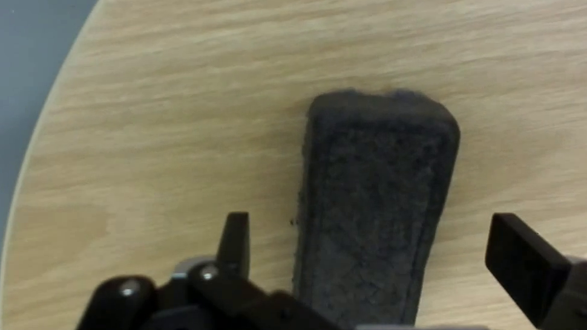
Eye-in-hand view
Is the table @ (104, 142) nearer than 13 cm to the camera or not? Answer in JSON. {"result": false}
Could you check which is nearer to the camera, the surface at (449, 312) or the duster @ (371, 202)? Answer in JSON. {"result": "duster @ (371, 202)"}
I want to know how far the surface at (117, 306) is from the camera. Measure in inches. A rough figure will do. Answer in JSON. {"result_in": 4}
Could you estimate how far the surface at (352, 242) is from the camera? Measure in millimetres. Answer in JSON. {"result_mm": 164}
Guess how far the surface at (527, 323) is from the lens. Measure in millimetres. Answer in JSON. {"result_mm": 209}
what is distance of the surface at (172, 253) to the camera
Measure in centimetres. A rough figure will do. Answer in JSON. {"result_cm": 19}
